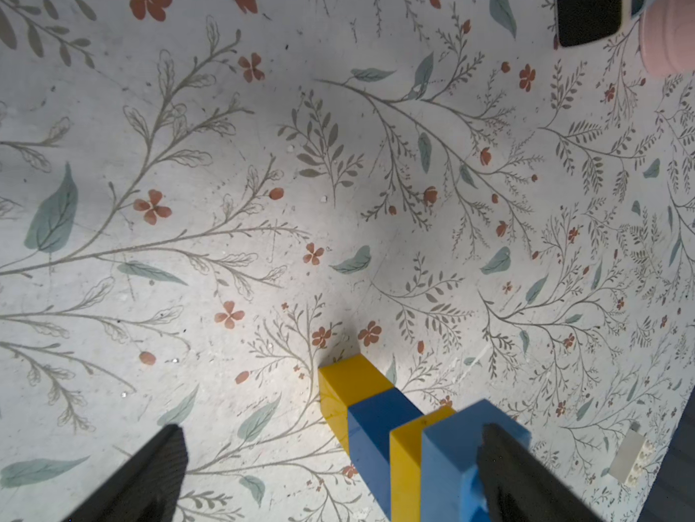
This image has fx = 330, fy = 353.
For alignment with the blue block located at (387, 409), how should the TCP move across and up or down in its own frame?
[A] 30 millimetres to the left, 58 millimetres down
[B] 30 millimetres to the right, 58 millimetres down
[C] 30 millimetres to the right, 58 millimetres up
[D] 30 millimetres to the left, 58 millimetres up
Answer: B
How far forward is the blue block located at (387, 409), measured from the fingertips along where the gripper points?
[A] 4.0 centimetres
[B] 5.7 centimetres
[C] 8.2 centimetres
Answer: B
